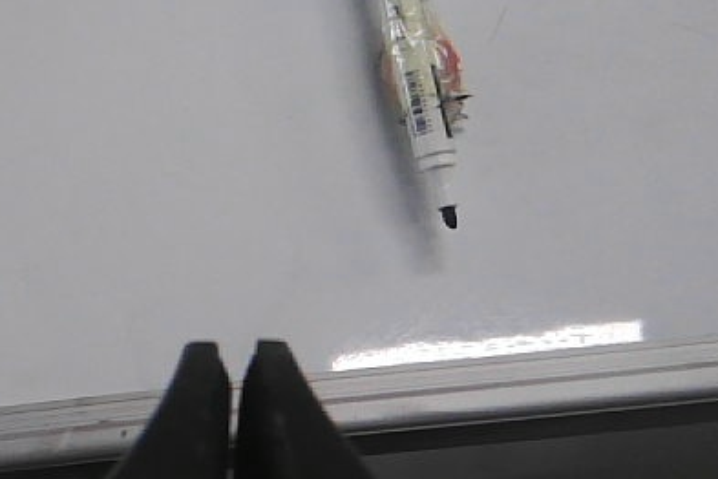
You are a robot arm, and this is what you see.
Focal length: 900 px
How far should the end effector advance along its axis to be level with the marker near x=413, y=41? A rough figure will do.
22 cm
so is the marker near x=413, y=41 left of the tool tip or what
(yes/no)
No
